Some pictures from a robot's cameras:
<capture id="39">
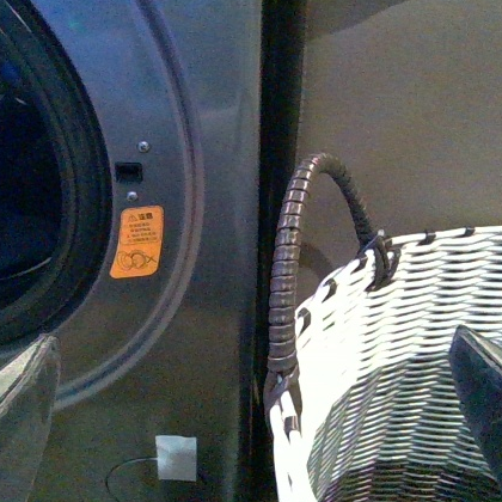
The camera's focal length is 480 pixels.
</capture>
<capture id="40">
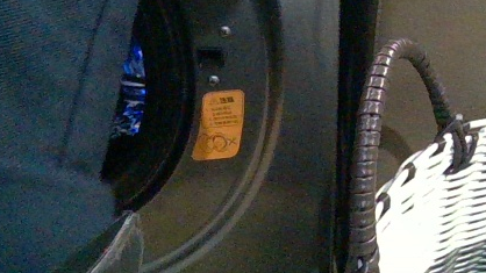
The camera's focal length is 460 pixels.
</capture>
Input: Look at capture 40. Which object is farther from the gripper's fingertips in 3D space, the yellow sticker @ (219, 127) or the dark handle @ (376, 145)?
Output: the yellow sticker
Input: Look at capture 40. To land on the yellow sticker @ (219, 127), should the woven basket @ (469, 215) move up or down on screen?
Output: up
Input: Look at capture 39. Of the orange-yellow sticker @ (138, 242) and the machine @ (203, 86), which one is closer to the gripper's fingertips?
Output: the machine
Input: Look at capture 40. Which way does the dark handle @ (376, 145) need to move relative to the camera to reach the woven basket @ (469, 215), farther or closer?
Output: farther
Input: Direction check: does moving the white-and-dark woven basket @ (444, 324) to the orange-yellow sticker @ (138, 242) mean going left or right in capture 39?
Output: left
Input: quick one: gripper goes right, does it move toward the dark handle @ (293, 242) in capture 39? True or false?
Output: true
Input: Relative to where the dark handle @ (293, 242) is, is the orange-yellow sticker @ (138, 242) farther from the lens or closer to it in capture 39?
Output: farther
